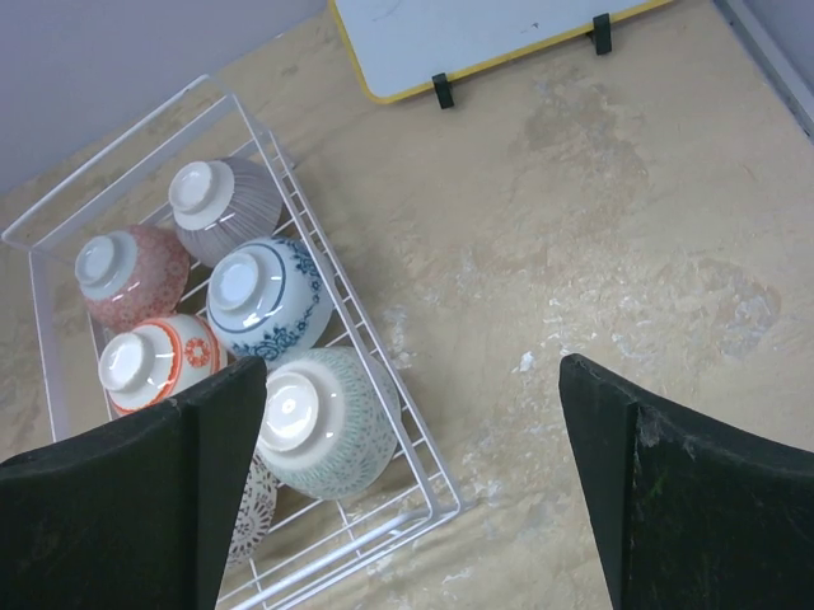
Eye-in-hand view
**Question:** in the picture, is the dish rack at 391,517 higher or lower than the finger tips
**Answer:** In the picture, the dish rack at 391,517 appears lower than the finger tips.

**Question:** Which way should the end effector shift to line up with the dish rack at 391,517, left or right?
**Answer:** It's left for the dish rack at 391,517.

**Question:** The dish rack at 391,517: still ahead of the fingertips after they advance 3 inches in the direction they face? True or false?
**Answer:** False.

